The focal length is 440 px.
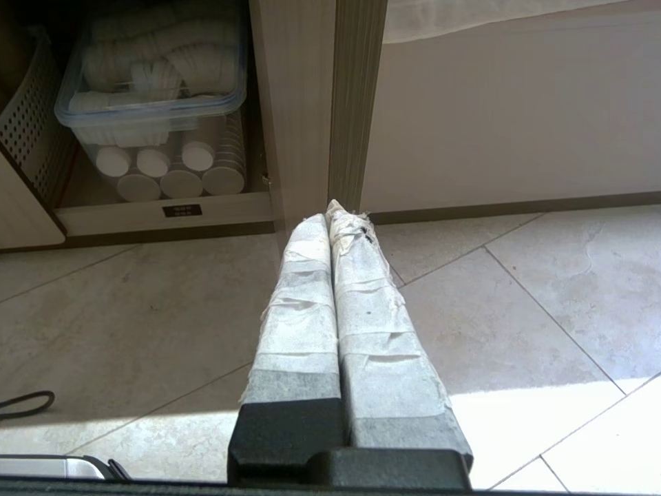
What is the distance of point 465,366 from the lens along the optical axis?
76.4 cm

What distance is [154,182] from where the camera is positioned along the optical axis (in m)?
0.80

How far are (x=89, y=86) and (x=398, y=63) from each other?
0.54 metres

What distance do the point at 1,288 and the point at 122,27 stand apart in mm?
561

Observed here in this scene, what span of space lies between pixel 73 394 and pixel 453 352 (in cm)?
65.0

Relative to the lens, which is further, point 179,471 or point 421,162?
point 421,162

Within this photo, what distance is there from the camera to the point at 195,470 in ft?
2.12

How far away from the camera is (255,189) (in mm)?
835

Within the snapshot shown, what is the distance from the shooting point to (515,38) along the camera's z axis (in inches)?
24.14

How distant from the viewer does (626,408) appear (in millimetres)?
738

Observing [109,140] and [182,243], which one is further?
[182,243]

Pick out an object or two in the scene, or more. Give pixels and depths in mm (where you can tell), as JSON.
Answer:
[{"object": "bin", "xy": [160, 90], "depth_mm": 729}, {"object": "open door", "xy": [356, 103]}, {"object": "perforated basket", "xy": [31, 127], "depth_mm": 764}]

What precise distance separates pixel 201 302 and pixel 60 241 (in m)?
0.30

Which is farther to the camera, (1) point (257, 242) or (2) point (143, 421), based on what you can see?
(1) point (257, 242)

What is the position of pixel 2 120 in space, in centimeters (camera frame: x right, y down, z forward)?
(-54.0, -21.1, 67.8)

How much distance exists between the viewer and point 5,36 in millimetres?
731

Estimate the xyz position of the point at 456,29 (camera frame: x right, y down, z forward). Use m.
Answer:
(0.162, -0.284, 0.586)

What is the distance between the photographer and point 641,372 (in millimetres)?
777
